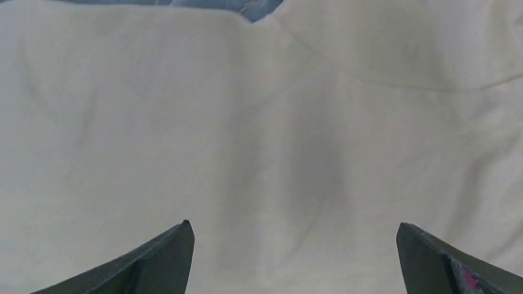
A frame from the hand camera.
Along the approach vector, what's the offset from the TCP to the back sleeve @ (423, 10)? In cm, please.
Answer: ~14.1 centimeters
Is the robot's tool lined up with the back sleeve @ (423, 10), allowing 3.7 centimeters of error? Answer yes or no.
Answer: no
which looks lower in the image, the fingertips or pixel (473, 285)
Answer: pixel (473, 285)
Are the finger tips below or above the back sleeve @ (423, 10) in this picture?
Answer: below
